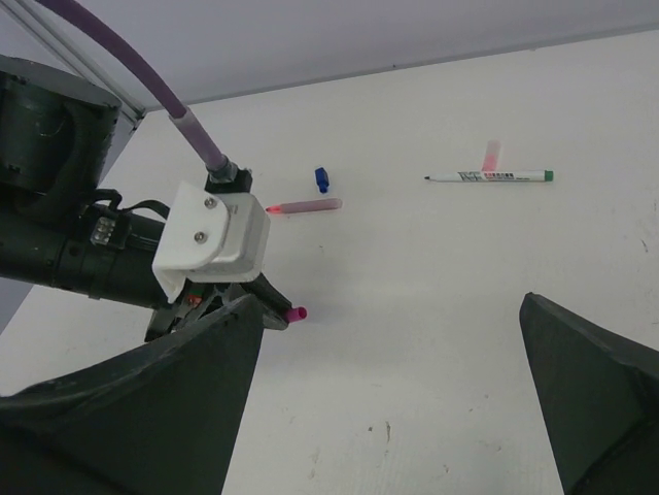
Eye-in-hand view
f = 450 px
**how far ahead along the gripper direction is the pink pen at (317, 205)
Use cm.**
The forward distance from the fingertips along the tool axis to the pink pen at (317, 205) is 29.4 cm.

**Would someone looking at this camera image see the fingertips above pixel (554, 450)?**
Yes.

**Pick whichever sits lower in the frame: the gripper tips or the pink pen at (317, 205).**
In the frame, the gripper tips appear lower than the pink pen at (317, 205).

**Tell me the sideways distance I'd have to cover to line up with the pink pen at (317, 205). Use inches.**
Lining my fingers up with the pink pen at (317, 205) takes a sideways move of 3.6 in to the left.

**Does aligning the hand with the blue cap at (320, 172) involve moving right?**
No.

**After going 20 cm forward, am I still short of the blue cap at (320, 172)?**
Yes.

